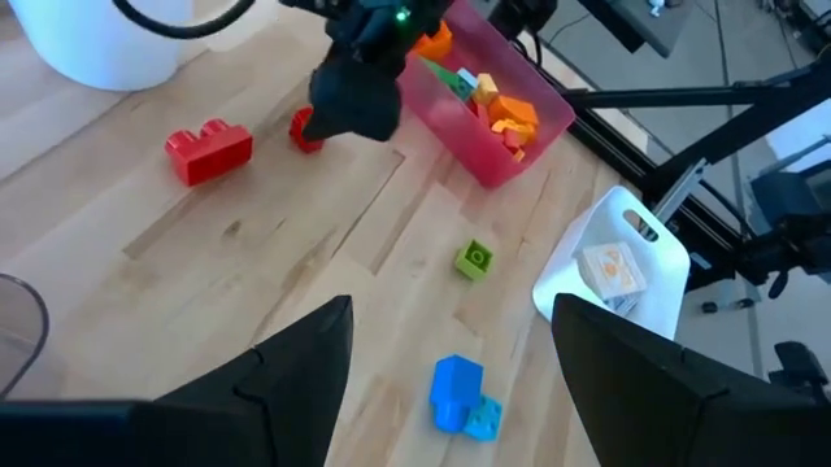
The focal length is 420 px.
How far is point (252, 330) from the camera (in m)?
0.334
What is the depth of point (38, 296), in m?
0.279
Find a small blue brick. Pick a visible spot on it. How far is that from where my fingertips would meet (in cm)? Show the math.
Where the fingertips would meet: at (458, 310), depth ≈ 11.0 cm
Small blue brick: at (486, 415), depth ≈ 36.8 cm
Ahead = object depth - fingertip depth = 36.8 - 11.0 = 25.8 cm
Right of the fingertips ≈ 4.9 cm
Down from the fingertips ≈ 13.8 cm
Straight-line distance = √(ahead² + right² + down²) = √(25.8² + 4.9² + 13.8²) = 29.7 cm
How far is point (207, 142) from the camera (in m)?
0.354
